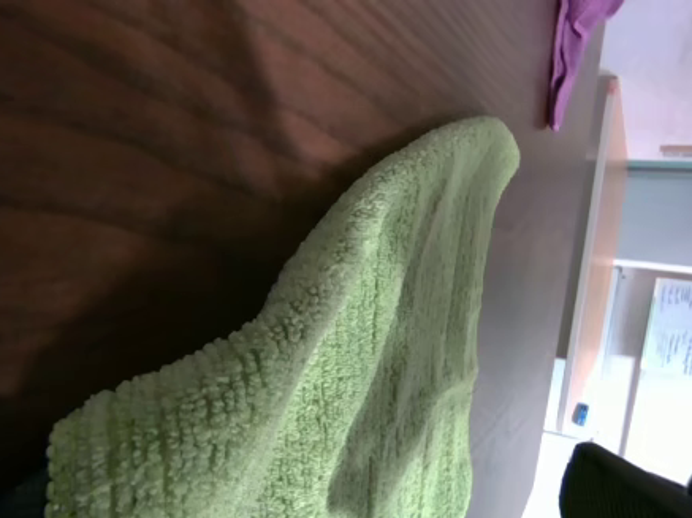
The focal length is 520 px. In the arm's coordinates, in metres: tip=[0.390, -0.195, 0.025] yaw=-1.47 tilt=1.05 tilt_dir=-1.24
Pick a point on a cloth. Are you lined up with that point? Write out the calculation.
Cloth: pixel (208, 485)
Spot straight below the gripper: (247, 443)
Offset right in the image ≈ -0.013 m
Offset up in the image ≈ -0.002 m
Image right, in the arm's axes = (cos(yaw), sin(yaw)) = (cos(-1.47), sin(-1.47)) = (0.101, -0.995)
Image up, in the arm's axes = (-sin(yaw), cos(yaw)) = (0.995, 0.101)
Move = offset right · image right + offset up · image up = -0.013 · (0.101, -0.995) + (-0.002) · (0.995, 0.101) = (-0.003, 0.013) m
Target = tip + move = (0.390, -0.195) + (-0.003, 0.013) = (0.387, -0.182) m
Length of the move = √((-0.003)² + 0.013²) = 0.013 m
Lined up (within 0.02 m)? 0.013 < 0.02, so yes
